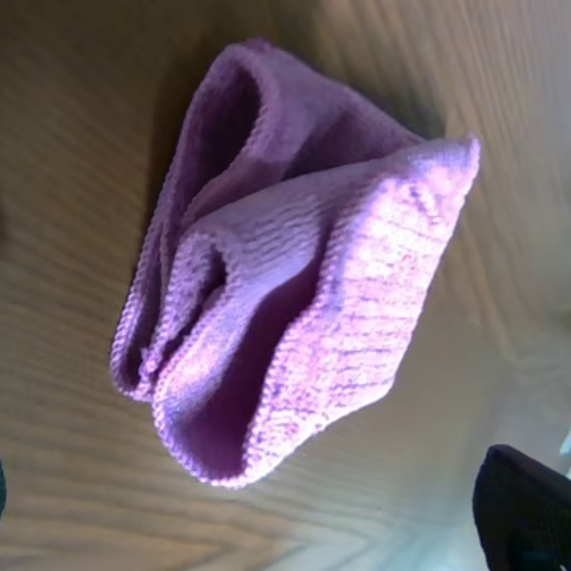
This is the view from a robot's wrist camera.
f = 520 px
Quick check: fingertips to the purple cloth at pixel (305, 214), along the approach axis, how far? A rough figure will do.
0.05 m
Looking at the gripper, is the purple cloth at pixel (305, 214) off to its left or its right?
right
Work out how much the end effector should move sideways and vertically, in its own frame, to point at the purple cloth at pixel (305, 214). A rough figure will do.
right by 0.02 m / up by 0.03 m
